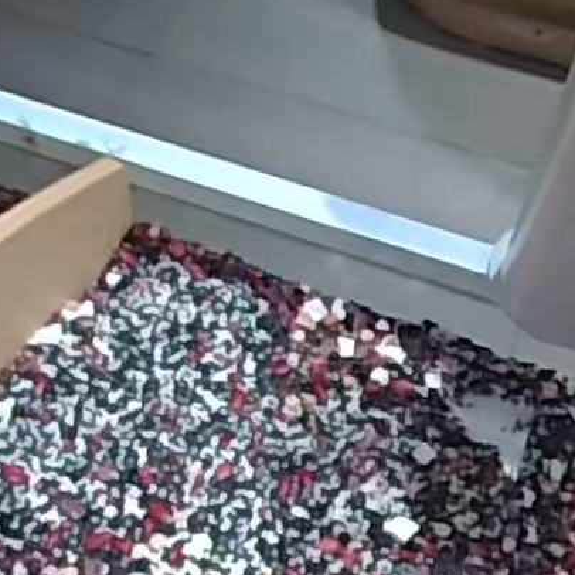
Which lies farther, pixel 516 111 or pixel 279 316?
pixel 516 111

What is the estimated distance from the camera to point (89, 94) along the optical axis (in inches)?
72.13

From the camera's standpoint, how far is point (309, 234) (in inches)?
26.41

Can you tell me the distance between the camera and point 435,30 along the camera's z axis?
1.81m

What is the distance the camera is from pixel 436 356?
0.69 metres

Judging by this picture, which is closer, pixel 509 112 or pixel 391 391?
pixel 391 391

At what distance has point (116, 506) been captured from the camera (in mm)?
560

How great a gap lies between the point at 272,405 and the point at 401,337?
4.13 inches

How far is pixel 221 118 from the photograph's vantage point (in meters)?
1.82

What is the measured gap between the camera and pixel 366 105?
5.630 feet

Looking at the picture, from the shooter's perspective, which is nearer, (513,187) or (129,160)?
(129,160)

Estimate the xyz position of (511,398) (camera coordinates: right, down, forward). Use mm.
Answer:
(151, 75, 684)

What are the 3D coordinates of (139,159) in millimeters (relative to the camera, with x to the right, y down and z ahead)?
(-94, -82, 670)

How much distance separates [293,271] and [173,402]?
0.13m

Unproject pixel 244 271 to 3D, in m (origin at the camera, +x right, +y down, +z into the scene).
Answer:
(-0.029, -0.011, 0.697)

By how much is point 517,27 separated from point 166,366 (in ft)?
4.27

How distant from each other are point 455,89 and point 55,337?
1.25 metres

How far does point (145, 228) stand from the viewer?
0.72 metres

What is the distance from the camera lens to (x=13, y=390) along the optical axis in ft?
2.01

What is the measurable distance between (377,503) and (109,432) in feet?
0.53

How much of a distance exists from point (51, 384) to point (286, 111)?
1.20 m
